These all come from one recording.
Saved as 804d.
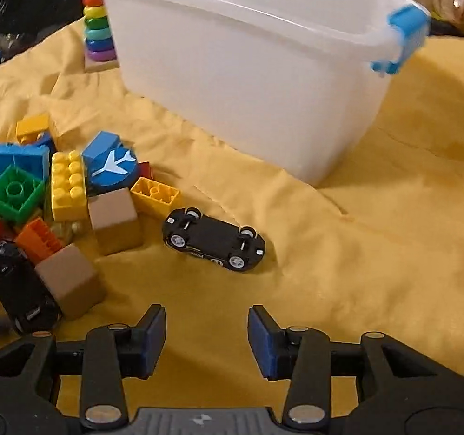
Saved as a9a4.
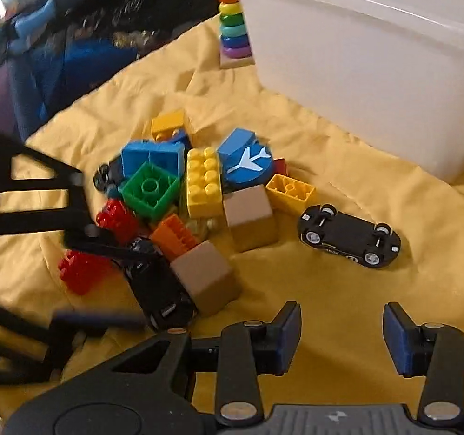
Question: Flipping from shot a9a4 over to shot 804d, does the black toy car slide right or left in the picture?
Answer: Left

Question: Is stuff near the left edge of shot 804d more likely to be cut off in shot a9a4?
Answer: No

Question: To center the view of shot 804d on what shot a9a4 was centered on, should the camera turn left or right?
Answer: Left

